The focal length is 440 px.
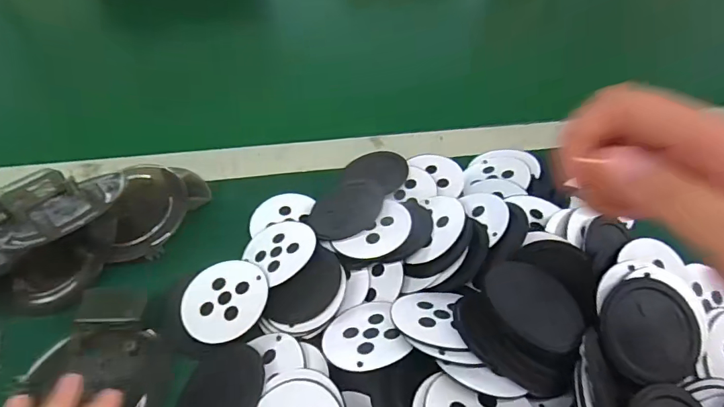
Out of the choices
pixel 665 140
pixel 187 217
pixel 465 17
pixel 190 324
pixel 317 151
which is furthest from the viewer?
pixel 465 17

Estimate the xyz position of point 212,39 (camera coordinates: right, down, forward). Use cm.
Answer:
(-29.8, -32.6, 87.5)

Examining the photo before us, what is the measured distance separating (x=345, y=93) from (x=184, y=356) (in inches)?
31.15

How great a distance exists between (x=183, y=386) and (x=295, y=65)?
77.6 centimetres

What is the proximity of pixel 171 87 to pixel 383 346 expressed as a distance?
33.22 inches

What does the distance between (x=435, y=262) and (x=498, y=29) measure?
74.5cm

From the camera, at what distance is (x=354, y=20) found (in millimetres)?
908

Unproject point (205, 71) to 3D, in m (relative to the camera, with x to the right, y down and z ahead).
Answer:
(-0.325, -0.275, 0.914)

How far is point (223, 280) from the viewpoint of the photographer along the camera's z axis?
1.059 feet

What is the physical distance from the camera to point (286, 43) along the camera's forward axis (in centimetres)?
91.0

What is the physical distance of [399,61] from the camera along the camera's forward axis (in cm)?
97.7

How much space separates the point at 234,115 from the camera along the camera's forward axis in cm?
98.1

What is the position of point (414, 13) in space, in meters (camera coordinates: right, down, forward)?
(0.109, -0.397, 0.915)

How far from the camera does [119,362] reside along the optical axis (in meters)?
0.294

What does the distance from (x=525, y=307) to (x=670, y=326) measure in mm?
92

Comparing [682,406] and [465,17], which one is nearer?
[682,406]

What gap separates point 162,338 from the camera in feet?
0.987

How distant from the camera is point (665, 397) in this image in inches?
10.03

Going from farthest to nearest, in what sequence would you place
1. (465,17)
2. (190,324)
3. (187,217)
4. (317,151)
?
(465,17)
(317,151)
(187,217)
(190,324)

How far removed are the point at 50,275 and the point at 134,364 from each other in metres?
0.103

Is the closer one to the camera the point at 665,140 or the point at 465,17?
the point at 665,140

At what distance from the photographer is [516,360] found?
242 millimetres

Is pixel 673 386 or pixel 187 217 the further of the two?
pixel 187 217
